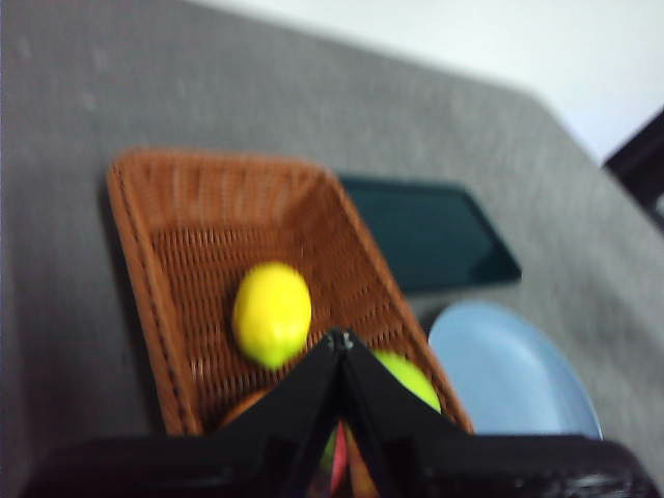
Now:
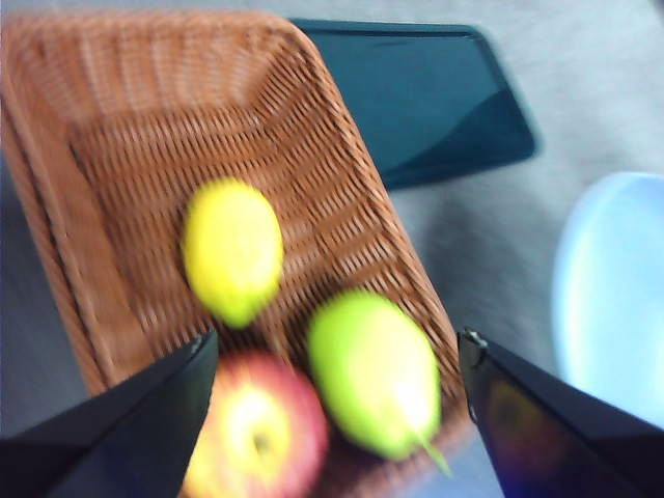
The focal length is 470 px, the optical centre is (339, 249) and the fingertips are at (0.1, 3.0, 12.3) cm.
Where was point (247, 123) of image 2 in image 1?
[284, 236]
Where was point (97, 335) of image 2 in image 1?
[174, 360]
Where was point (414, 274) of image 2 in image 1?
[421, 347]
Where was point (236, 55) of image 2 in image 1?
[279, 188]
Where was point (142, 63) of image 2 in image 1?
[213, 188]
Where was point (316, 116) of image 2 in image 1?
[340, 231]
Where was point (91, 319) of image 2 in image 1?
[171, 348]
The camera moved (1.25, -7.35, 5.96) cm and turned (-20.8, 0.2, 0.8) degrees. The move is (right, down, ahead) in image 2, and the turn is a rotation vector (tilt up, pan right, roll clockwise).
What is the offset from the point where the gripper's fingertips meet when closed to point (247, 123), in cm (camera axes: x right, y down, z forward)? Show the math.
Same point in image 1: (284, 236)
Lens distortion: small
Without the rotation = (284, 236) rotated by (20.8, -0.2, -0.8) degrees = (276, 56)
Shift in y = 56 - 123 = -67 px
Pixels from centre = 56 - 249 = -193 px
Depth = (focal length * move down - pixels from centre * move ahead) / shift = (470 * (-7.35) - (-193) * 5.96) / (-67) = (-3454.5 - (-1150.28)) / (-67) = -2304.22 / (-67) = 34.4 cm
Right of the camera = (x - centre x) * depth / focal length = (247 - 339) * 34.4 / 470 = -6.7 cm
Down from the camera = (y - centre y) * depth / focal length = (123 - 249) * 34.4 / 470 = -9.2 cm
Offset = (right, down, depth) - fingertips = (-6.7, -9.2, 34.4) - (0.1, 3.0, 12.3) = (-6.8, -12.2, 22.1) cm
Would the fingertips close on that exact spot? no
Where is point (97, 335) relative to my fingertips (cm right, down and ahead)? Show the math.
Same point in image 1: (174, 360)
Lens distortion: small
Without the rotation = (174, 360) rotated by (20.8, -0.2, -0.8) degrees = (176, 189)
Shift in y = 189 - 335 = -146 px
Pixels from centre = 189 - 249 = -60 px
Depth = (focal length * move down - pixels from centre * move ahead) / shift = (470 * (-7.35) - (-60) * 5.96) / (-146) = (-3454.5 - (-357.6)) / (-146) = -3096.9 / (-146) = 21.2 cm
Right of the camera = (x - centre x) * depth / focal length = (97 - 339) * 21.2 / 470 = -10.9 cm
Down from the camera = (y - centre y) * depth / focal length = (335 - 249) * 21.2 / 470 = 3.9 cm
Offset = (right, down, depth) - fingertips = (-10.9, 3.9, 21.2) - (0.1, 3.0, 12.3) = (-11.0, 0.9, 8.9) cm
Would the fingertips close on that exact spot? no
